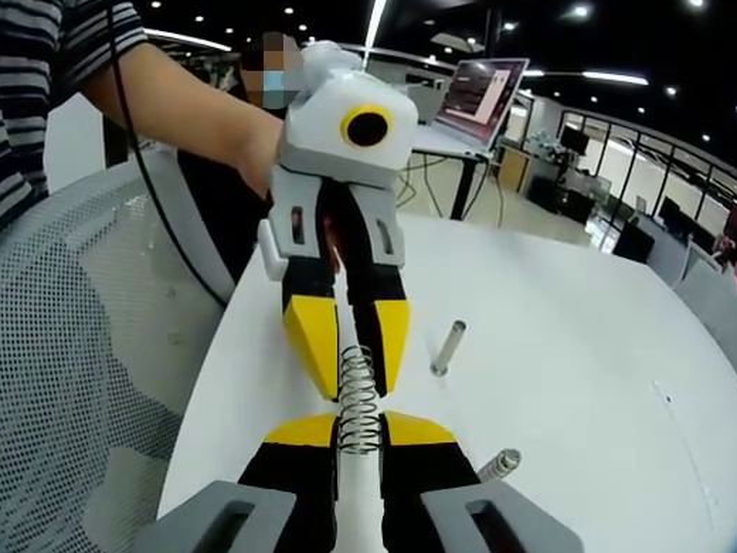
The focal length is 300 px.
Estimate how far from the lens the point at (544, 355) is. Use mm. 305 millimetres.
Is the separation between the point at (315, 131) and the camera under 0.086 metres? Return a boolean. False
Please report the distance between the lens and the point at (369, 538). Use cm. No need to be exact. 13 centimetres.
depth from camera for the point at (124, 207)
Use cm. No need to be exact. 18 centimetres.
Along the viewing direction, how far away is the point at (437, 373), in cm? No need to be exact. 26 centimetres.
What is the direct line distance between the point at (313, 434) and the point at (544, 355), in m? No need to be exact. 0.32 metres.
